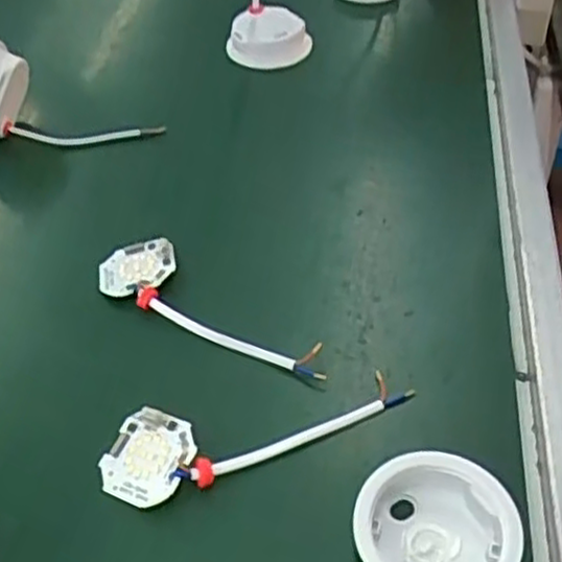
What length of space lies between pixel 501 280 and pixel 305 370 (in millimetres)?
148

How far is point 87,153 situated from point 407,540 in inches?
14.88

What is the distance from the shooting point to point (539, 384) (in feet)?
1.383

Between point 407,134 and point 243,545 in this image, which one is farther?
point 407,134

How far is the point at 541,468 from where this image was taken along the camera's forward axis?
0.389m

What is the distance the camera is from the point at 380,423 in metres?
0.403

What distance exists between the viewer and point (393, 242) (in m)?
0.511

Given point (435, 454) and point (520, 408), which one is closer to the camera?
point (435, 454)

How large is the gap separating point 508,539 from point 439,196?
0.850 ft

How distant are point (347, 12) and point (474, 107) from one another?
0.221m

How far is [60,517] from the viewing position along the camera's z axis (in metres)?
0.381

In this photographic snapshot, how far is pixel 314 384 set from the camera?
16.82 inches

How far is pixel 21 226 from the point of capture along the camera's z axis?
0.542m

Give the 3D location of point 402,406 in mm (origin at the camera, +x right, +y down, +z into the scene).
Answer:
(65, 67, 412)

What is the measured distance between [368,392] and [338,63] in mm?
336

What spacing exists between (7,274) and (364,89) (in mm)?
310

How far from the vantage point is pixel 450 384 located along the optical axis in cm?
42.6

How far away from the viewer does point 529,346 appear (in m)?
0.442

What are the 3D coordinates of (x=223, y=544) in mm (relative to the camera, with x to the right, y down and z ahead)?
(-27, 123, 362)

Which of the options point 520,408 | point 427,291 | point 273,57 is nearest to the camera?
point 520,408

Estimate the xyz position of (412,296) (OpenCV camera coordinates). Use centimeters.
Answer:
(8.0, 0.9, 47.2)

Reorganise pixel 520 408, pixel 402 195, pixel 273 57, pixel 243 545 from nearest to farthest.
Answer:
pixel 243 545, pixel 520 408, pixel 402 195, pixel 273 57

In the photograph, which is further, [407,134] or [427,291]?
[407,134]
